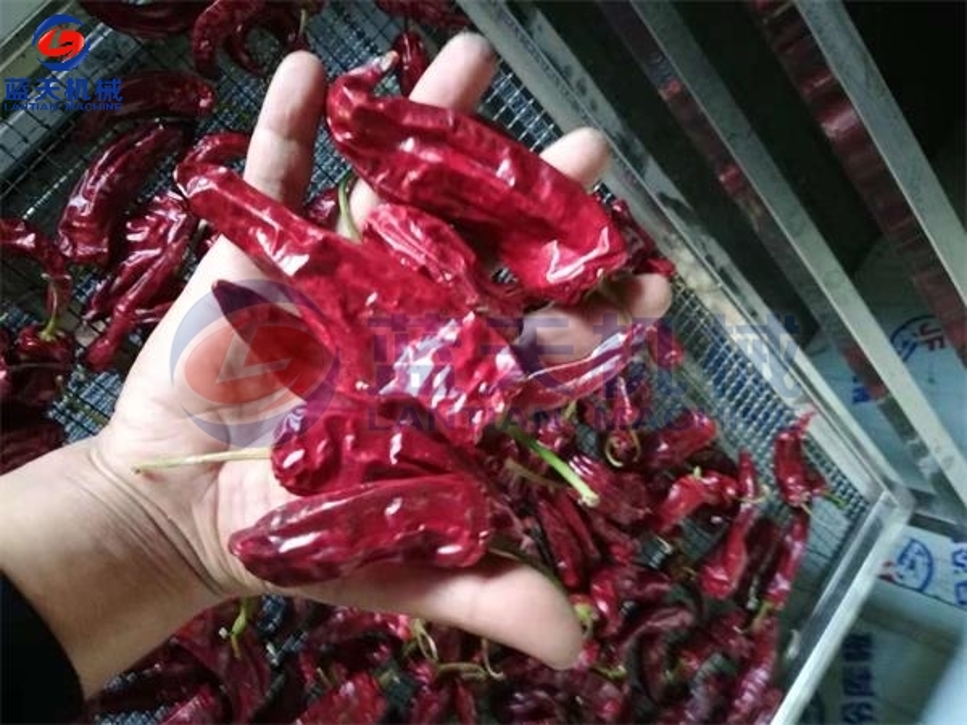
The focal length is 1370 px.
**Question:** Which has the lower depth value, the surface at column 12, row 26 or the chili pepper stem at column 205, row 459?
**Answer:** chili pepper stem at column 205, row 459

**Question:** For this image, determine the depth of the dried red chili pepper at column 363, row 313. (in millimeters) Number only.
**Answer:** 388

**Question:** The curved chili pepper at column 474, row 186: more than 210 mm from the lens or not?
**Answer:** yes

